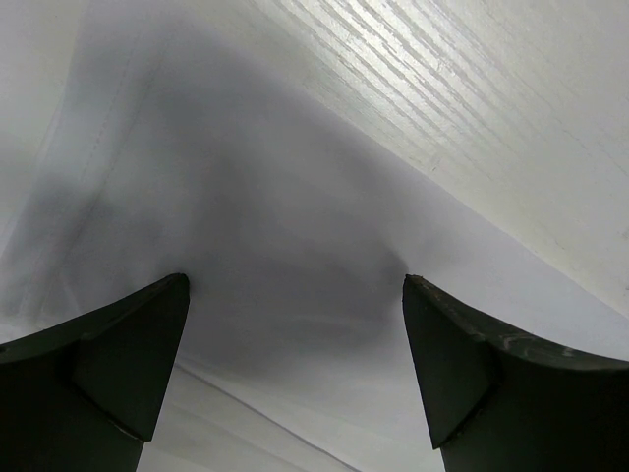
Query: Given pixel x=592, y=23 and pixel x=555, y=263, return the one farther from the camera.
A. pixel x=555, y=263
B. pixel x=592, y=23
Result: A
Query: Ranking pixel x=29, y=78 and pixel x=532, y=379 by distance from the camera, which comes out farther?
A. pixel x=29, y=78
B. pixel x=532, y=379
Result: A
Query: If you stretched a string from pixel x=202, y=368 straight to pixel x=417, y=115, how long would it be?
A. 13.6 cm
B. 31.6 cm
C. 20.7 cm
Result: A
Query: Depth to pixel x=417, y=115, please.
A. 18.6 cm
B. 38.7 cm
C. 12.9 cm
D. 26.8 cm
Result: C
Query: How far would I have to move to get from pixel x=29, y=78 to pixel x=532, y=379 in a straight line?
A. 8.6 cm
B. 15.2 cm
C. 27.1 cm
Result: B
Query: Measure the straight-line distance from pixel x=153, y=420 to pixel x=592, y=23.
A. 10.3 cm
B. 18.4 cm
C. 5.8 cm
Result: B
